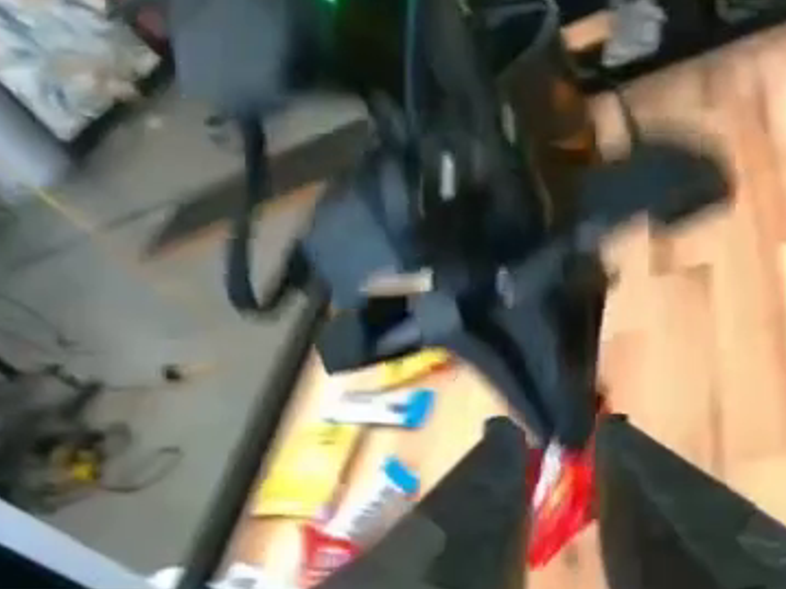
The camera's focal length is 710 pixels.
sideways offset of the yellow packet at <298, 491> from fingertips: 0.16 metres to the left
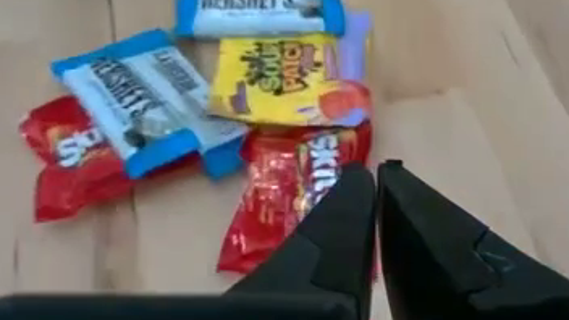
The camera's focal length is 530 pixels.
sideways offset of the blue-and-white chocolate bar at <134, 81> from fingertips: 0.11 metres to the left
